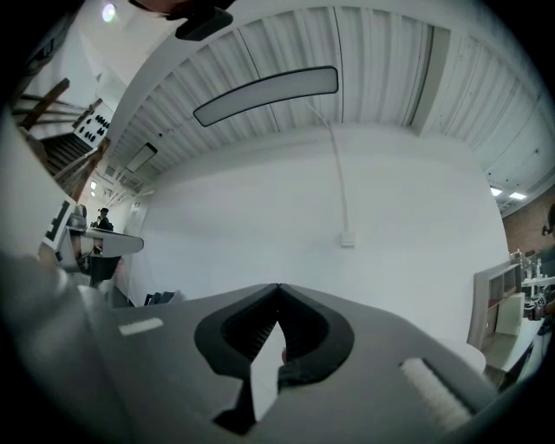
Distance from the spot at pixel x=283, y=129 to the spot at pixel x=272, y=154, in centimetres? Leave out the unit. 42.0
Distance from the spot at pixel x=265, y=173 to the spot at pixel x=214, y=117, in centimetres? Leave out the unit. 65.6
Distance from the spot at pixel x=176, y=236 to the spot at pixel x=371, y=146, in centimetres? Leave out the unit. 211.8
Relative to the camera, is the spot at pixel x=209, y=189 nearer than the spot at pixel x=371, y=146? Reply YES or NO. NO.
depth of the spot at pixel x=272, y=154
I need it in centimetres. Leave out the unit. 118.5
